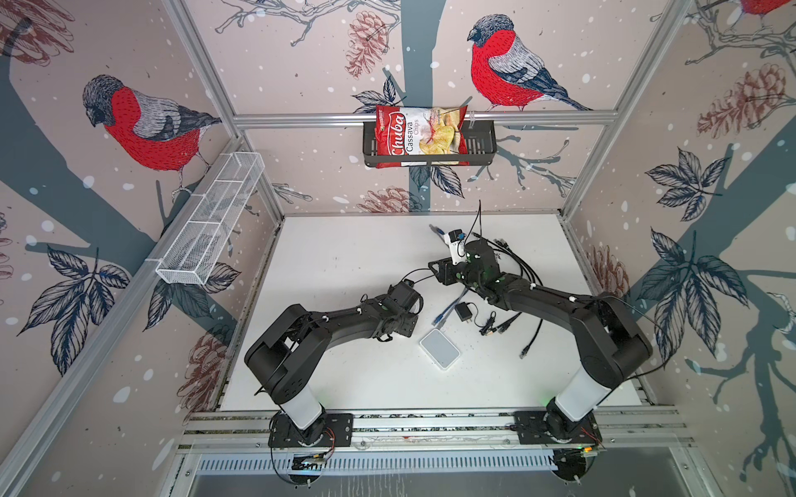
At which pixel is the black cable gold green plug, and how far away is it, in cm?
(498, 242), 114.2 cm
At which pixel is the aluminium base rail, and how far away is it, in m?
(665, 427), 0.758 m
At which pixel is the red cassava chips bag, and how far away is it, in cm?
(399, 129), 90.7 cm
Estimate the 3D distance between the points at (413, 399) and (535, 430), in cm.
30.4
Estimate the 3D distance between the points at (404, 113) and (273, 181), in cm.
60.0
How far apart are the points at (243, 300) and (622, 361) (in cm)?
106.4
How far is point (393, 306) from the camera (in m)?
0.73
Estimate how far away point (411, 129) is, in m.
0.91
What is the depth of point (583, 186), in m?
1.17
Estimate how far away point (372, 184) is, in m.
1.20
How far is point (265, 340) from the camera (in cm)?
48.3
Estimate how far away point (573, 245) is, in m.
1.18
